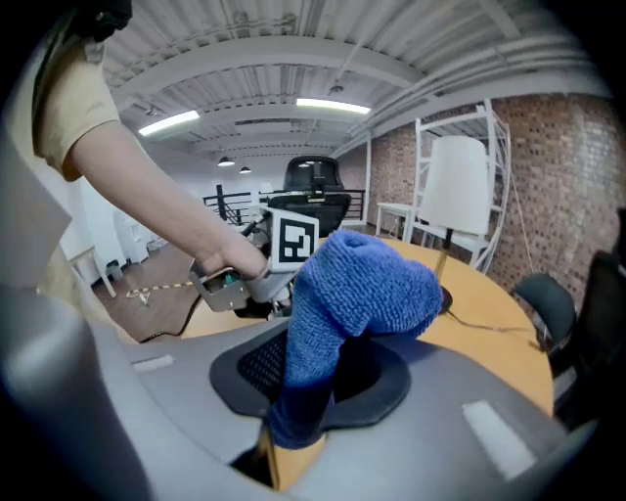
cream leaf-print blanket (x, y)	Cream leaf-print blanket not visible
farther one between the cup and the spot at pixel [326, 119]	No cup visible
